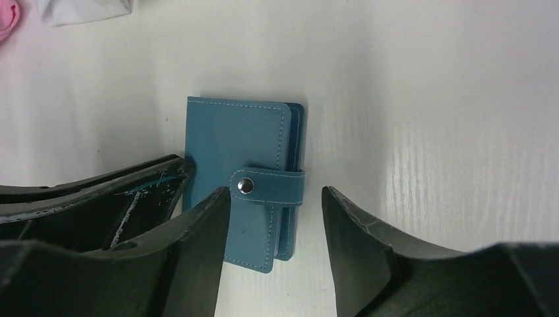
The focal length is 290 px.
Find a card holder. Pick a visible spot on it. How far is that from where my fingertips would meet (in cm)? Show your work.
Where the fingertips would meet: pixel (275, 191), depth ≈ 15.0 cm
Card holder: pixel (243, 133), depth ≈ 17.6 cm
Ahead = object depth − fingertip depth = 17.6 − 15.0 = 2.6 cm
Right of the fingertips ≈ -2.0 cm
Down from the fingertips ≈ -3.3 cm
Straight-line distance = √(ahead² + right² + down²) = √(2.6² + (-2.0)² + (-3.3)²) = 4.7 cm
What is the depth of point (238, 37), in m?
0.187
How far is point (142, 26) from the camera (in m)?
0.206
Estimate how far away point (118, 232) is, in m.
0.160
